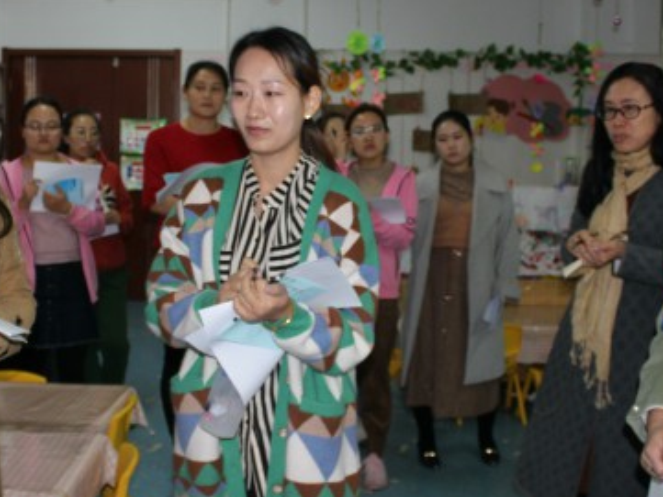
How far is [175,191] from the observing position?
194cm

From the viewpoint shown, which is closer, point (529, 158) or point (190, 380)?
point (190, 380)

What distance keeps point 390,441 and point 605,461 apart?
2510mm

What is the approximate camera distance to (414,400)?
4.35 meters

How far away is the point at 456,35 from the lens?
8.05 m

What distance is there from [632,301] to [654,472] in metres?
0.75

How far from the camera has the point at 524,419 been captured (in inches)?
203

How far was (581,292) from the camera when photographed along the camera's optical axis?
2.52m

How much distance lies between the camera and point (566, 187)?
24.4 feet

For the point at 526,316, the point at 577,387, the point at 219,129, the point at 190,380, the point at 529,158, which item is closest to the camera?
the point at 190,380

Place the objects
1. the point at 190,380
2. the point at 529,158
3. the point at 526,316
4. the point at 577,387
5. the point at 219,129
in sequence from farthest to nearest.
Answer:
the point at 529,158 → the point at 526,316 → the point at 219,129 → the point at 577,387 → the point at 190,380

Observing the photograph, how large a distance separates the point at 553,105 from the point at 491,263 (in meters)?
4.10

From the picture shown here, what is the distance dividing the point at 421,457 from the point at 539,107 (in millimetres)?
4428

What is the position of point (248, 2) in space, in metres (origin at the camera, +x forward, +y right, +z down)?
(7.93, -0.77, -2.28)

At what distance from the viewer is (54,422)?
104 inches

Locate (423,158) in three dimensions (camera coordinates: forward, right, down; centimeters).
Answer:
(801, 84, -83)

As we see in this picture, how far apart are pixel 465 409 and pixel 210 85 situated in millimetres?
1974

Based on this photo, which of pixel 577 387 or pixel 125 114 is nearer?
pixel 577 387

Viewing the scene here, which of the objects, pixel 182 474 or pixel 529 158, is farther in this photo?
pixel 529 158

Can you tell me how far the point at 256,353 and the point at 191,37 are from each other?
687 cm

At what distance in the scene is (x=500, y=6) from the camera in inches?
318

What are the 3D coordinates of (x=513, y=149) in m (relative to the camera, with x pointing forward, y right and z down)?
(7.99, 1.65, -0.91)

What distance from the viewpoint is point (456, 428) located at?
5.07m
